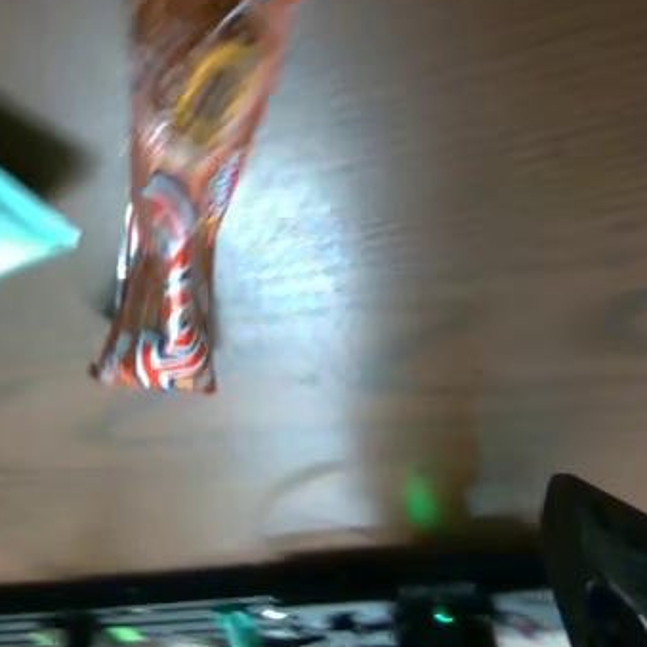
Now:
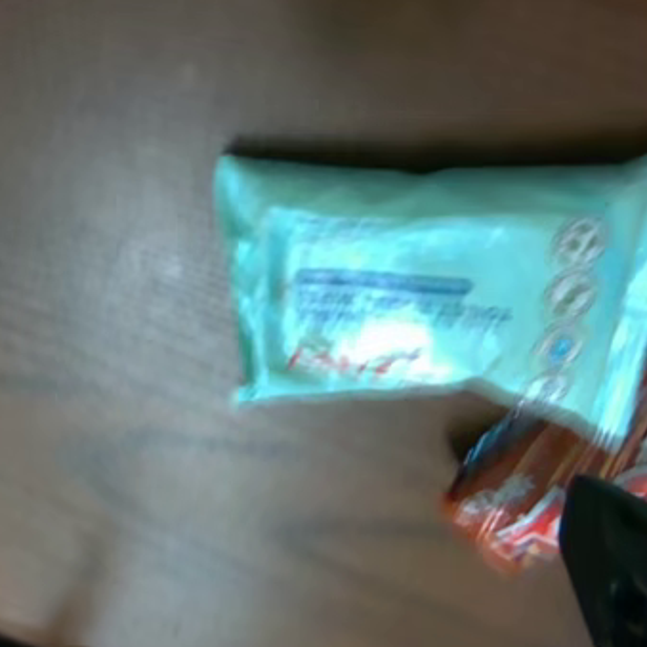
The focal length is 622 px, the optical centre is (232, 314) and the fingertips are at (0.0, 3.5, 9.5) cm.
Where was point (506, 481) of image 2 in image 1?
[115, 341]
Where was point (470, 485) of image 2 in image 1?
[103, 355]
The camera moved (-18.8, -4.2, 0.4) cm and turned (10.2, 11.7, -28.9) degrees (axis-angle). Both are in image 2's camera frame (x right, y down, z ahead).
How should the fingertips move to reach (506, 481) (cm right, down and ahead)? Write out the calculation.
Match in image 1: (115, 341)
Lens distortion: small
With the camera's turn undone = (115, 341) rotated by (-10.2, -11.7, 28.9) degrees = (-48, 356)
Parallax in x = -48 − 506 = -554 px
Pixels from centre = -48 − 232 = -280 px
Depth = (focal length × move right − pixels from centre × move ahead) / parallax = (622 × (-18.8) − (-280) × 0.4) / (-554) = (-11693.6 − (-112)) / (-554) = -11581.6 / (-554) = 20.9 cm
Right of the camera = (x − centre x) × depth / focal length = (506 − 232) × 20.9 / 622 = 9.2 cm
Down from the camera = (y − centre y) × depth / focal length = (481 − 314) × 20.9 / 622 = 5.6 cm
Offset = (right, down, depth) − fingertips = (9.2, 5.6, 20.9) − (0.0, 3.5, 9.5) = (9.2, 2.1, 11.4) cm
Would the fingertips close on that exact spot? no
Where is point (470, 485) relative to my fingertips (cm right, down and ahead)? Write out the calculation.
Match in image 1: (103, 355)
Lens distortion: small
With the camera's turn undone = (103, 355) rotated by (-10.2, -11.7, 28.9) degrees = (-69, 363)
Parallax in x = -69 − 470 = -539 px
Pixels from centre = -69 − 232 = -301 px
Depth = (focal length × move right − pixels from centre × move ahead) / parallax = (622 × (-18.8) − (-301) × 0.4) / (-539) = (-11693.6 − (-120.4)) / (-539) = -11573.2 / (-539) = 21.5 cm
Right of the camera = (x − centre x) × depth / focal length = (470 − 232) × 21.5 / 622 = 8.2 cm
Down from the camera = (y − centre y) × depth / focal length = (485 − 314) × 21.5 / 622 = 5.9 cm
Offset = (right, down, depth) − fingertips = (8.2, 5.9, 21.5) − (0.0, 3.5, 9.5) = (8.2, 2.4, 12.0) cm
Would the fingertips close on that exact spot? no
